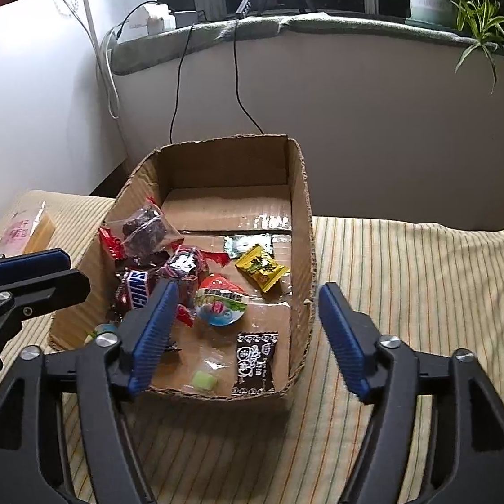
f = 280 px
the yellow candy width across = 3 cm
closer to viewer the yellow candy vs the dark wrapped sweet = the dark wrapped sweet
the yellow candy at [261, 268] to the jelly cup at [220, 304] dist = 5 cm
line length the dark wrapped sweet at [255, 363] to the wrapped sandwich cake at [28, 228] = 32 cm
